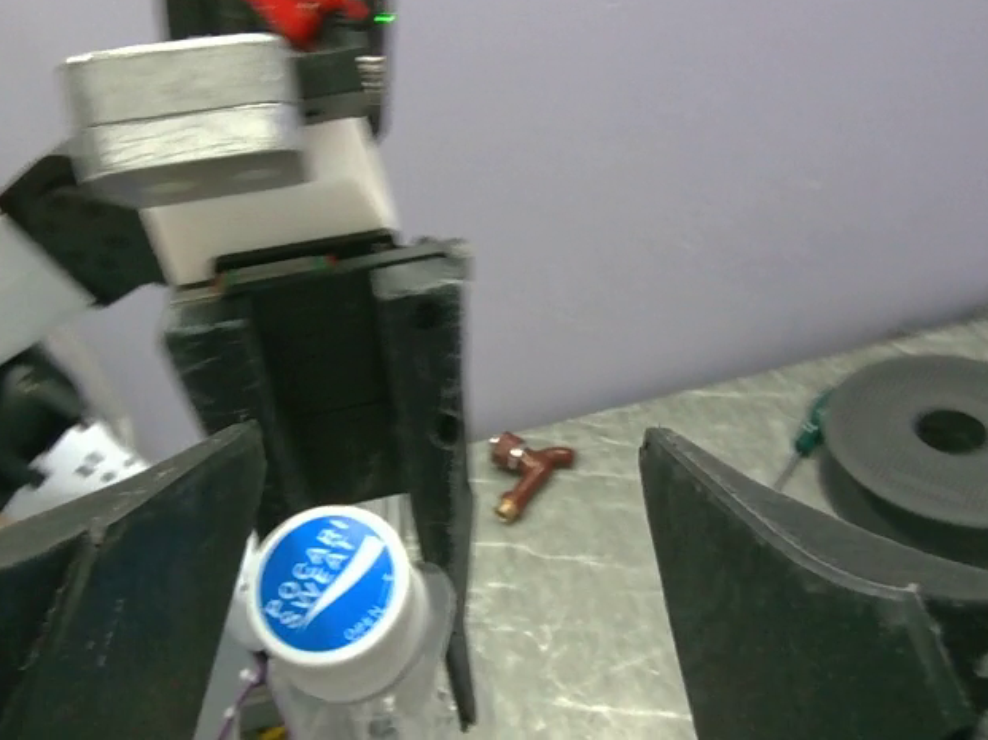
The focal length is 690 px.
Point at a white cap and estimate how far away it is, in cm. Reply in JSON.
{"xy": [338, 608], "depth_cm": 12.0}
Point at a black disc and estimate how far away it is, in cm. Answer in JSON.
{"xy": [956, 438], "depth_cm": 59.2}
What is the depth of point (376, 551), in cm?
12.5
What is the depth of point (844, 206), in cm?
69.4
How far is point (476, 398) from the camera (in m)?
0.780
